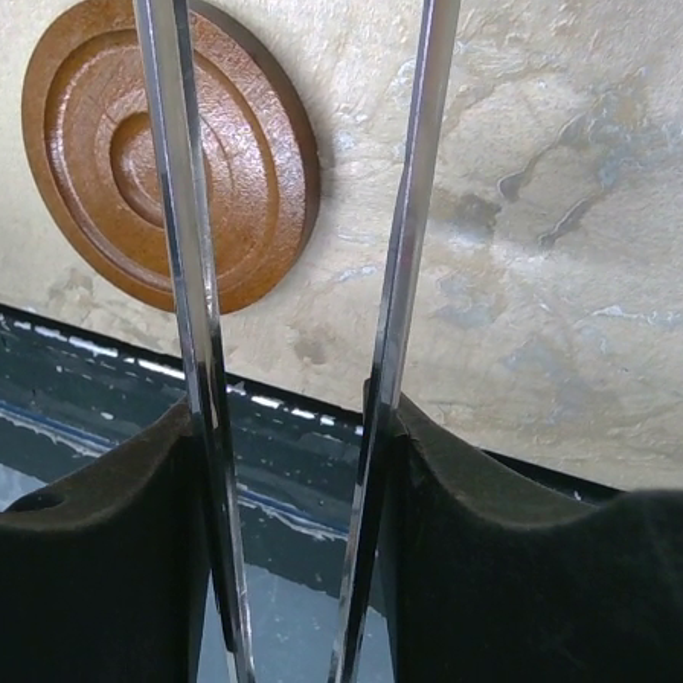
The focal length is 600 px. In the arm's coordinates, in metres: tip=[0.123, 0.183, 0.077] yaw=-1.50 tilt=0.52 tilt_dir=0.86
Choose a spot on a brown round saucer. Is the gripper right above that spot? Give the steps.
Brown round saucer: pixel (84, 99)
Where the gripper would land: (373, 274)
Error right in the image ≈ -0.098 m
Error up in the image ≈ 0.054 m
Image right, in the arm's axes = (cos(yaw), sin(yaw)) = (cos(-1.50), sin(-1.50)) = (0.071, -0.997)
Image up, in the arm's axes = (-sin(yaw), cos(yaw)) = (0.997, 0.071)
Move = error right × image right + error up × image up = -0.098 × (0.071, -0.997) + 0.054 × (0.997, 0.071) = (0.047, 0.102) m
Target = tip + move = (0.123, 0.183) + (0.047, 0.102) = (0.170, 0.285) m
Distance to move = √(0.047² + 0.102²) = 0.112 m
Lined up (within 0.02 m)? 0.112 ≥ 0.02, so no
